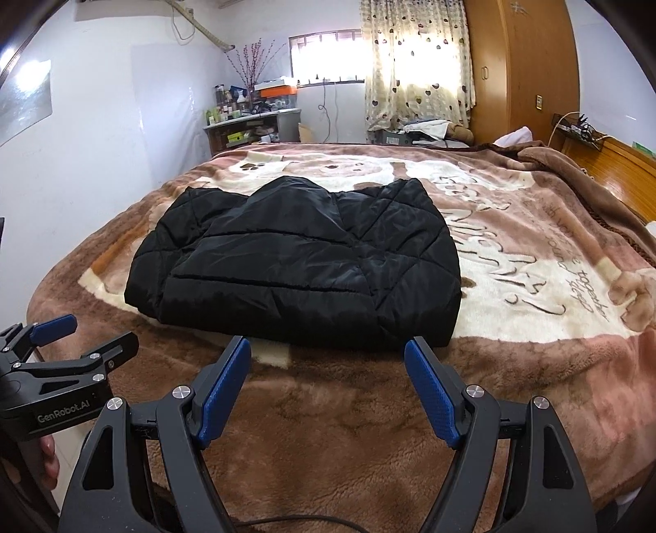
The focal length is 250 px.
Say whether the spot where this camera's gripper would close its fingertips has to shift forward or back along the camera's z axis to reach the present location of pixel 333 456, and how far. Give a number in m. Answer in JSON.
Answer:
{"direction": "forward", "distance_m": 0.071}

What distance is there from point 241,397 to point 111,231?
703mm

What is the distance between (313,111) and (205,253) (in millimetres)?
2097

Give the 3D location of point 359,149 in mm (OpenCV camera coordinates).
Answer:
(165, -645, 1178)

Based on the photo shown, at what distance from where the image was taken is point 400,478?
6.88 inches

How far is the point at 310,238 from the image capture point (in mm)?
341

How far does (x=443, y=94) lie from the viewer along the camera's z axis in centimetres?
149.7

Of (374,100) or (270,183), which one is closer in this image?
(270,183)

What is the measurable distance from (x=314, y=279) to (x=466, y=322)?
229 mm

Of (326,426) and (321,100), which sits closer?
(326,426)

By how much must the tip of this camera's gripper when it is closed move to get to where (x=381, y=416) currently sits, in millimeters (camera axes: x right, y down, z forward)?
(57, 113, 107)

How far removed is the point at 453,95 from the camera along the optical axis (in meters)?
1.442

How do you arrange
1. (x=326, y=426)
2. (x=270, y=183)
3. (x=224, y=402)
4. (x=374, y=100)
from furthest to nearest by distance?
(x=374, y=100)
(x=270, y=183)
(x=326, y=426)
(x=224, y=402)

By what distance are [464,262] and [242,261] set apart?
1.293 ft

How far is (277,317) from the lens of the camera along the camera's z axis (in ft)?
0.995

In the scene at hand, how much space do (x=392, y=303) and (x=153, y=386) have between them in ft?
1.093

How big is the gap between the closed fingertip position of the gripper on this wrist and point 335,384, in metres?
0.171

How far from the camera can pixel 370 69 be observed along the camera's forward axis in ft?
4.831

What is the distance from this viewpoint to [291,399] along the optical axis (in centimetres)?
26.1

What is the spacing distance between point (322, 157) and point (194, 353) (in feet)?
3.360

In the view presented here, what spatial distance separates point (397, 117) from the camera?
1714 millimetres

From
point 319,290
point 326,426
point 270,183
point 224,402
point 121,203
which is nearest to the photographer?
point 224,402

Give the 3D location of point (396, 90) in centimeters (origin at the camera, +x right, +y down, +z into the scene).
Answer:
(54.2, -145.4, 154.9)

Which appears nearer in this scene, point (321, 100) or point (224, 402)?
point (224, 402)

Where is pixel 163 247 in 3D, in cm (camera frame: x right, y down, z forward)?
(-29.5, -5.1, 38.9)

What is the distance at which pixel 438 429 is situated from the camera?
0.072m

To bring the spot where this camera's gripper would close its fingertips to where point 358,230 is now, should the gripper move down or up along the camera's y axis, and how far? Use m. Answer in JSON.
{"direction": "up", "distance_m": 0.102}
